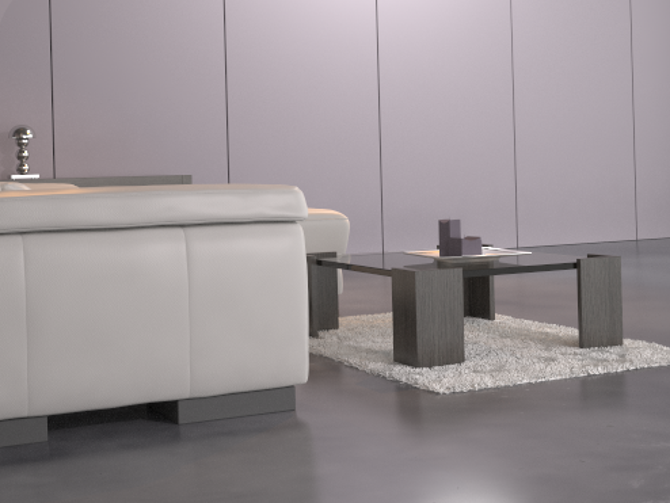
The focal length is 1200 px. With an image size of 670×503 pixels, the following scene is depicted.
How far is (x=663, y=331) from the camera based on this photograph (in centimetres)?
393

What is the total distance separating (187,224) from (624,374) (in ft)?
4.07

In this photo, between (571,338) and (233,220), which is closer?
(233,220)

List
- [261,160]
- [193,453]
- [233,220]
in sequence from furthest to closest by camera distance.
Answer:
[261,160]
[233,220]
[193,453]

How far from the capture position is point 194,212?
108 inches

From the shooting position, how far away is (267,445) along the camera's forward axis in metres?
2.54

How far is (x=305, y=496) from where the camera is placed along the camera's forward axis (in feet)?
7.01

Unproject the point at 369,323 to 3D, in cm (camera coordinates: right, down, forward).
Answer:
(13, 25, 432)

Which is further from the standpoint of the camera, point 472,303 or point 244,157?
point 244,157

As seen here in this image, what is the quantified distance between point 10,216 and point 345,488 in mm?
949

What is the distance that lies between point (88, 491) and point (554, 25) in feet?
21.1

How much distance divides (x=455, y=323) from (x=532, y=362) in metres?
0.24

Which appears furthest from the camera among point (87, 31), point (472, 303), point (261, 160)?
point (261, 160)

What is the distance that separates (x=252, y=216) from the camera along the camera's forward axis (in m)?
2.79

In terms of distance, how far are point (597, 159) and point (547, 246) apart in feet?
2.37

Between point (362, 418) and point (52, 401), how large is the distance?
0.68 meters

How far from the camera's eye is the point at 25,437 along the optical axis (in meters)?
2.66

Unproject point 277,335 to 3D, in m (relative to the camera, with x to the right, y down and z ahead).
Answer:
(-0.13, 0.19, 2.83)

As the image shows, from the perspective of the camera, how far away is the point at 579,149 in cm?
818

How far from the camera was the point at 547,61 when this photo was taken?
8043 mm

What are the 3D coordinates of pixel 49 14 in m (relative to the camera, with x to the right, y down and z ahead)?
(-1.58, -1.32, 6.76)

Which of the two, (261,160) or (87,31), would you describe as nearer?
(87,31)

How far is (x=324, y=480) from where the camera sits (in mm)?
2239
